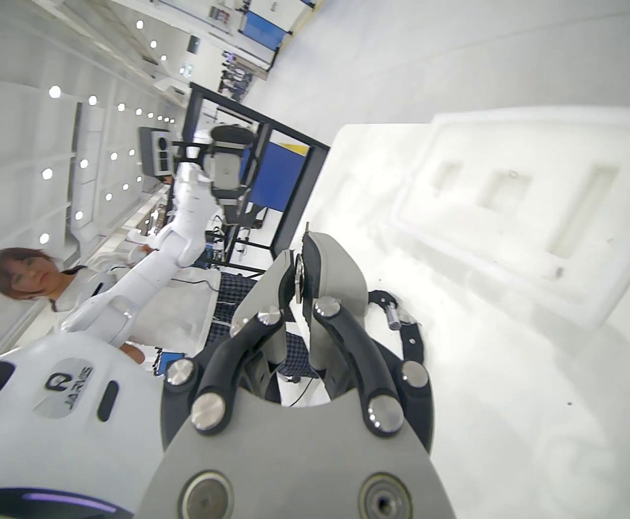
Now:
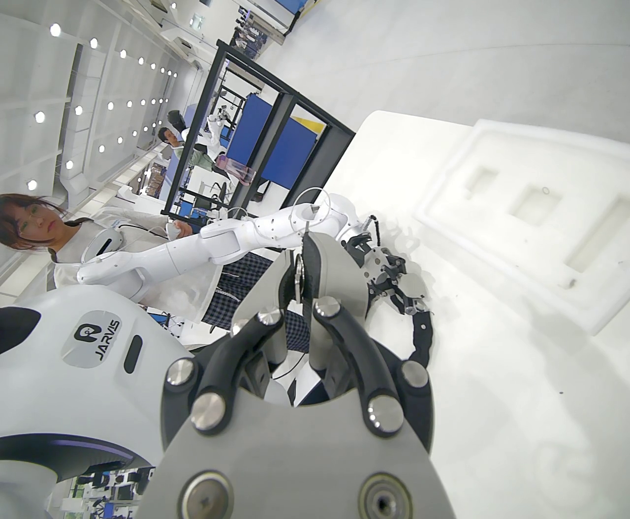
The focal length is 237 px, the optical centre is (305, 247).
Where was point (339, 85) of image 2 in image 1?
[322, 108]
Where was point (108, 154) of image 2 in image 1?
[115, 201]
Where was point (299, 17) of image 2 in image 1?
[278, 52]
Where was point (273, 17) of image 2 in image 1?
[255, 56]
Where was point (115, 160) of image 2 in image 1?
[122, 206]
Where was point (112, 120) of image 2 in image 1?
[116, 169]
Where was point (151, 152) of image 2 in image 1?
[156, 194]
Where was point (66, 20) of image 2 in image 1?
[64, 82]
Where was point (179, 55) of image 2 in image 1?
[174, 102]
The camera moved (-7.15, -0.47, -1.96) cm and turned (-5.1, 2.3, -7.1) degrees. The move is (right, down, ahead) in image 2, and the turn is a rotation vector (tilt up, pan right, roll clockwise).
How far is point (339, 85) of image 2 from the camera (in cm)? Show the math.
Same point in image 1: (322, 108)
Lens distortion: small
Without the rotation = (322, 108) rotated by (5.1, -2.3, 7.1) degrees = (333, 81)
Parallax in x = 333 - 339 = -6 px, too small to triangulate
Estimated depth ≈ 227.9 cm
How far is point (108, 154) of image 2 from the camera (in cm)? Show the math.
Same point in image 1: (115, 201)
Lens distortion: too large to triangulate
Estimated depth ≈ 562.3 cm
